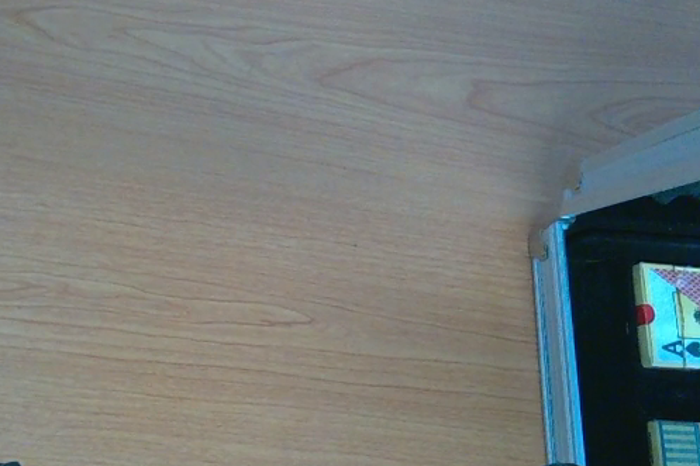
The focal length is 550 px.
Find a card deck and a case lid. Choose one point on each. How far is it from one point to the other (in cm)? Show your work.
Card deck: at (683, 303), depth: about 33.4 cm
Case lid: at (686, 151), depth: about 24.4 cm
Gap across the image: about 9.6 cm
Depth gap = 33.4 - 24.4 = 9.0 cm
Straight-line distance = sqrt(gap across the image^2 + depth gap^2) = sqrt(9.6^2 + 9.0^2) = 13.2 cm
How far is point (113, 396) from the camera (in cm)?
31.1
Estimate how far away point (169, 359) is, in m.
0.32
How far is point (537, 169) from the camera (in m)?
0.37
